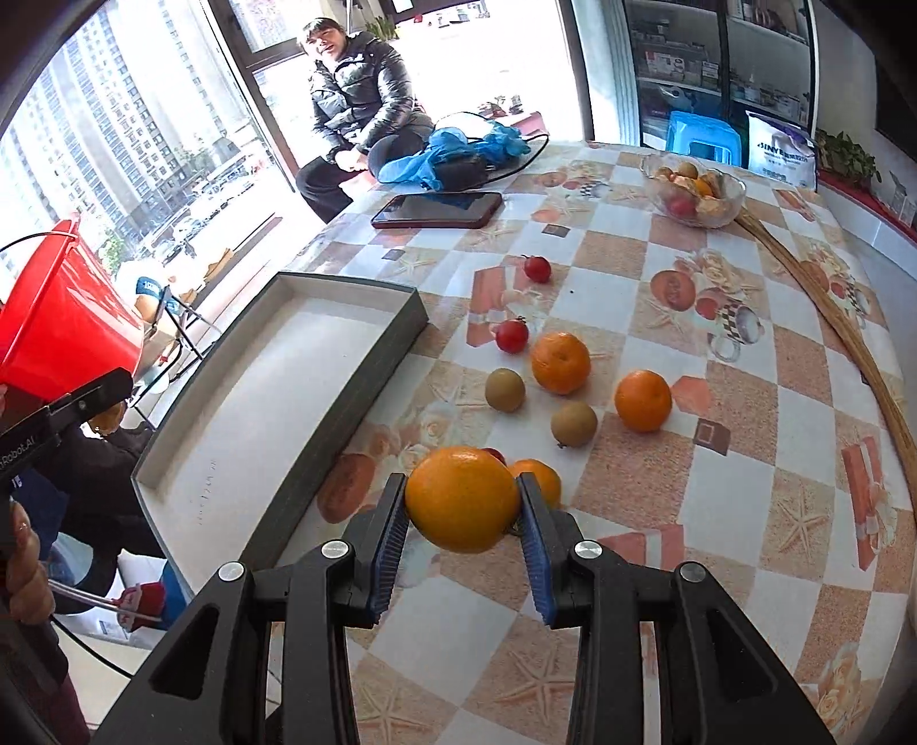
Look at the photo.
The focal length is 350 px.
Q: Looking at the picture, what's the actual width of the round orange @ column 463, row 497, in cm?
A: I'd estimate 3.4cm.
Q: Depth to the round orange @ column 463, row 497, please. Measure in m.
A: Maybe 0.097m.
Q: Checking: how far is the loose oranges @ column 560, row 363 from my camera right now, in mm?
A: I'd estimate 202mm.
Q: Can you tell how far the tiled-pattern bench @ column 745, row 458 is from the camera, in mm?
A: Depth: 164mm.
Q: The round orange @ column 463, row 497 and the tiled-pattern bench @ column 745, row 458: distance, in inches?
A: ~7.4in
